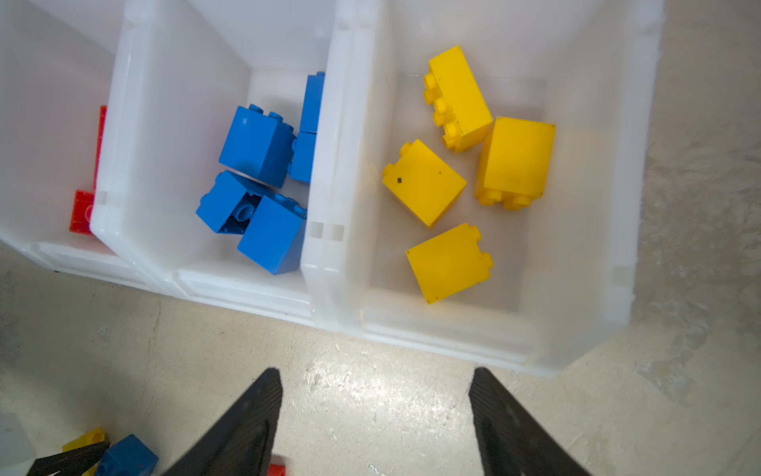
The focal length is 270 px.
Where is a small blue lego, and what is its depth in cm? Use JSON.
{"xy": [273, 237], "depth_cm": 17.1}
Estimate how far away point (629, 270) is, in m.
0.099
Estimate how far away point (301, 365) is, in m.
0.201
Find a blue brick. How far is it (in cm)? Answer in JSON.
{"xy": [257, 152], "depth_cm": 17.5}
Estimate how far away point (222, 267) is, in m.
0.186
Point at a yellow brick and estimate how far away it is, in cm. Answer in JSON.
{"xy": [450, 265], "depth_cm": 15.2}
